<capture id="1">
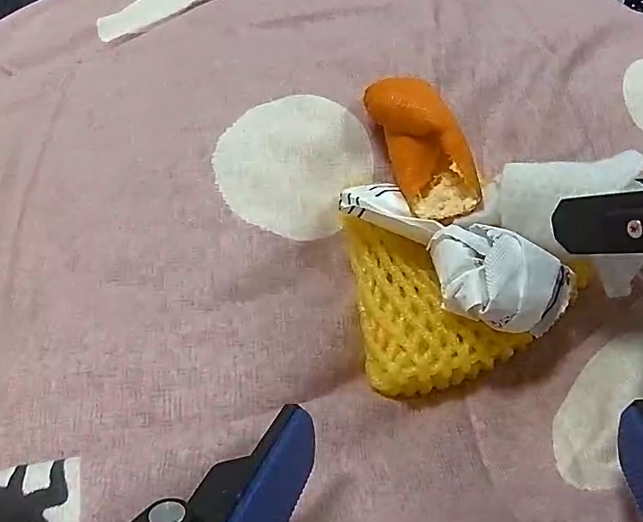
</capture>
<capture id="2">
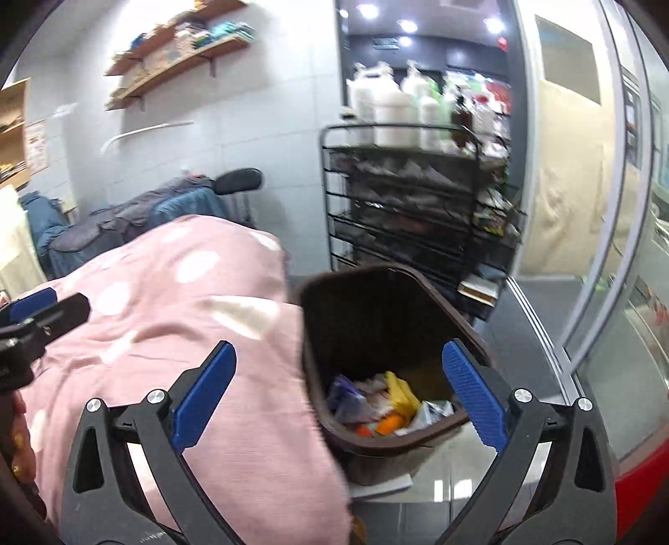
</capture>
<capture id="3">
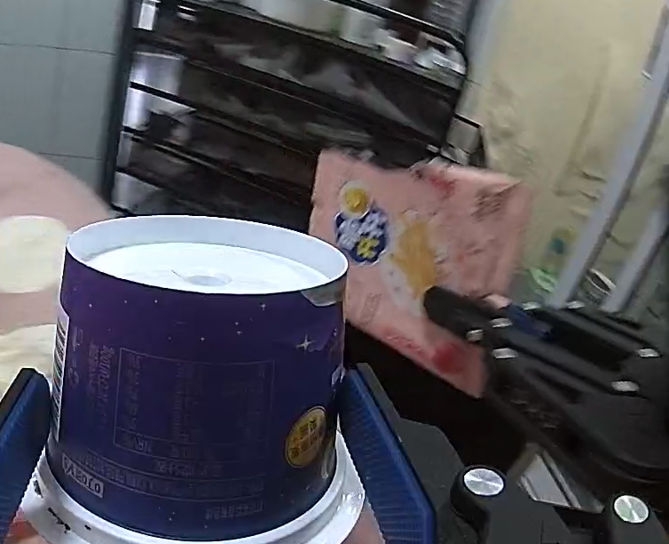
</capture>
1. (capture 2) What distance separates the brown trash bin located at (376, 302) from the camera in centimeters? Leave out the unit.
46.6
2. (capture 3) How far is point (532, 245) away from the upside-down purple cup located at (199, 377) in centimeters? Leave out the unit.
224.2
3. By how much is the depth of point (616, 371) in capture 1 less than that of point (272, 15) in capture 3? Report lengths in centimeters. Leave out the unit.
56.0
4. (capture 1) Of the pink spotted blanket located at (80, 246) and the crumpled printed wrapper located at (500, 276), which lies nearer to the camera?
crumpled printed wrapper
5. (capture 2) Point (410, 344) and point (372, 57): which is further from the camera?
point (372, 57)
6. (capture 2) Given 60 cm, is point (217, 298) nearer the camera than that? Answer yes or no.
yes
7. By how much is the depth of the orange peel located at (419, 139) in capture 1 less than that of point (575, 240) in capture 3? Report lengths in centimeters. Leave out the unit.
205.8
